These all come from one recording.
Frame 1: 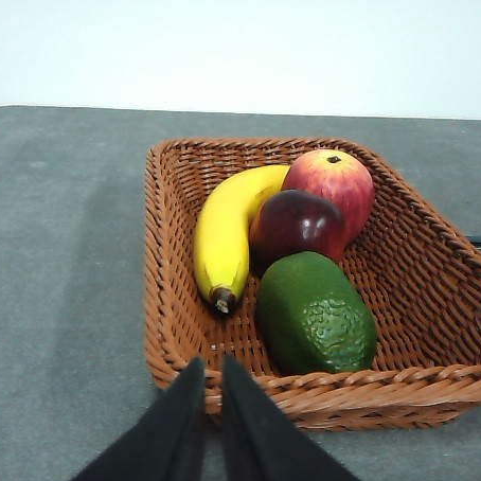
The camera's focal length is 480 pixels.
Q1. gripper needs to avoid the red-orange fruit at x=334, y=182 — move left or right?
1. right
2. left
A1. 2

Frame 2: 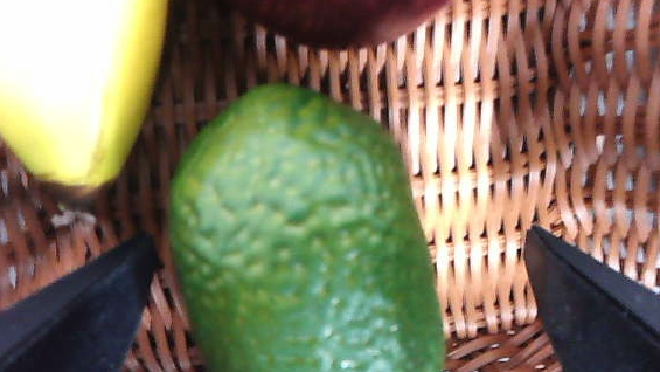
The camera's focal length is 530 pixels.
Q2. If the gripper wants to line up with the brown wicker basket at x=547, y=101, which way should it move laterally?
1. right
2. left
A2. 1

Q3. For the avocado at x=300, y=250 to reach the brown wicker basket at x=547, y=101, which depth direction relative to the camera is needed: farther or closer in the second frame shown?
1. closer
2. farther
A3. 2

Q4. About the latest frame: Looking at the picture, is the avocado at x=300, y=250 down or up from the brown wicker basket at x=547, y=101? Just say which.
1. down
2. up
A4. 1

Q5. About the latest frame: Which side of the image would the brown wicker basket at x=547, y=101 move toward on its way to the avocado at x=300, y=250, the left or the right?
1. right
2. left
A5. 2

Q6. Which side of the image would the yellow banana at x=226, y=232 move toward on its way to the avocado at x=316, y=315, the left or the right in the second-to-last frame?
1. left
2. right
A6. 2

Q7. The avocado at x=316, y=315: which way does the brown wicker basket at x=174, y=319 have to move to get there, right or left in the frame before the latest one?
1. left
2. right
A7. 2

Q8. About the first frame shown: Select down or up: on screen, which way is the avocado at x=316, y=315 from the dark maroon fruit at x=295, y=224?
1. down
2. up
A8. 1

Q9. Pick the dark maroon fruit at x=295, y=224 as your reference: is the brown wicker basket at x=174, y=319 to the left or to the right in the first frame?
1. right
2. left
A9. 2

